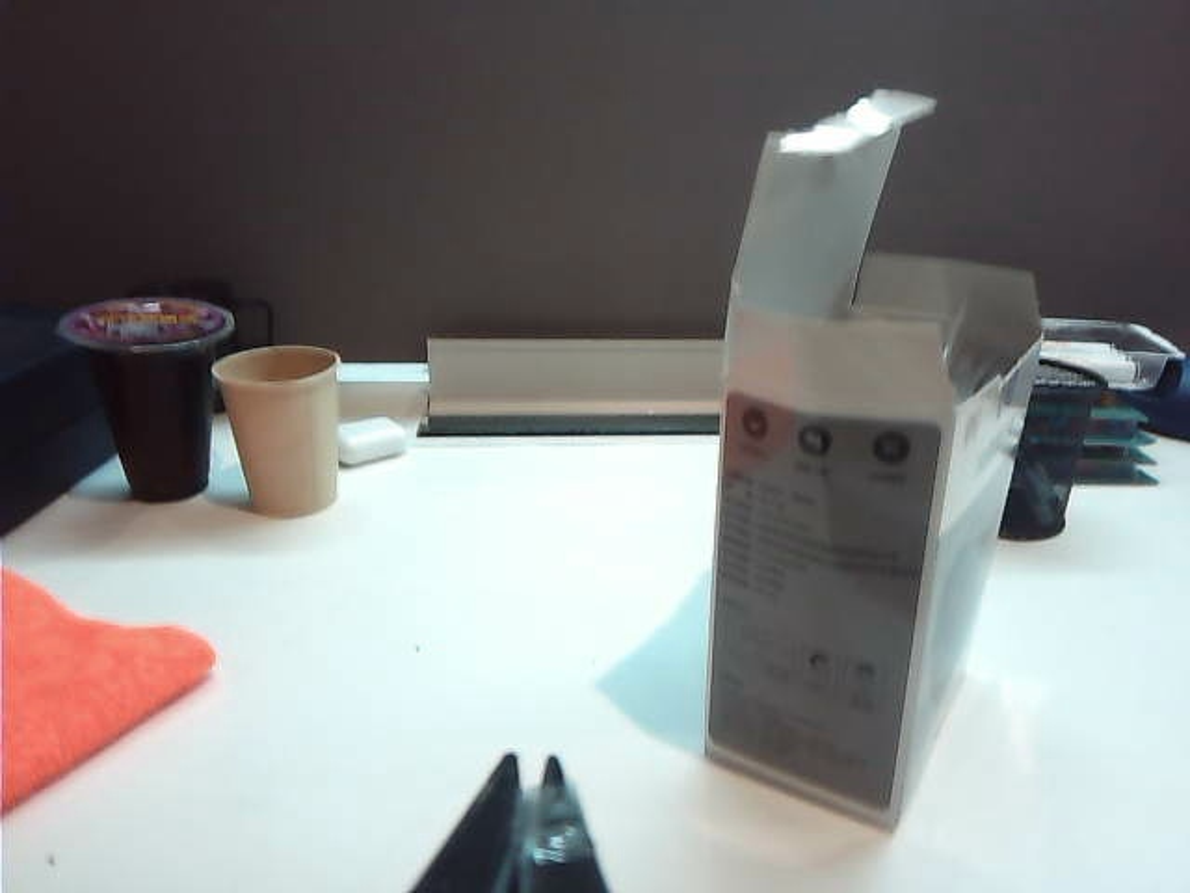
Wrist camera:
Whats the length of the paper cup at pixel (x=277, y=428) Answer: about 11.1 cm
From this vantage point, how far off is the mask box? Answer: about 28.0 cm
Can you tell me whether the white table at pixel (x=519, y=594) or the orange cloth is closer to the camera? Answer: the orange cloth
Tell me the distance between the dark lidded cup at pixel (x=147, y=393) and the orange cloth at pixel (x=77, y=681). Answer: about 20.2 cm
